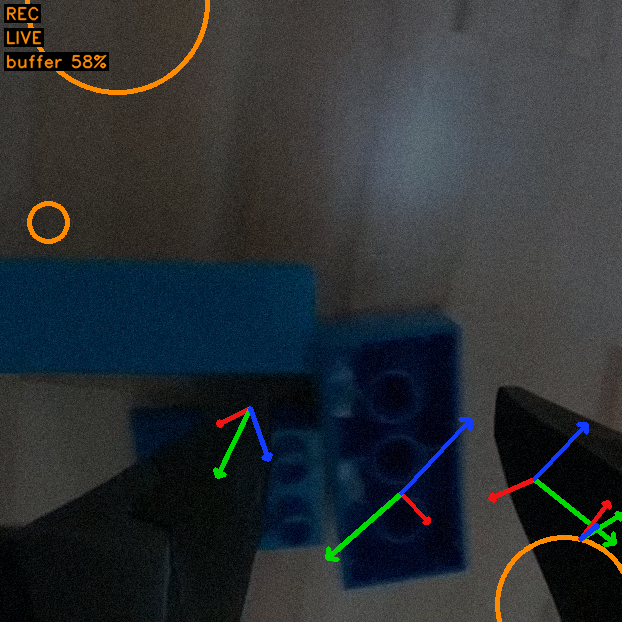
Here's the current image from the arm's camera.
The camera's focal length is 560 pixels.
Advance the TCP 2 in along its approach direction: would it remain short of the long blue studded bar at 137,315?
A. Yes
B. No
B
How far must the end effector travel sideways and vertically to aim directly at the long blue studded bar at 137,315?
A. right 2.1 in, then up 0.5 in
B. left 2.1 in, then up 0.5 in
B
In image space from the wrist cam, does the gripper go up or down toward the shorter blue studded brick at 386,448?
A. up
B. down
B
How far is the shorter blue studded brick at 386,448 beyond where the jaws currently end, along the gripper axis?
0.6 in
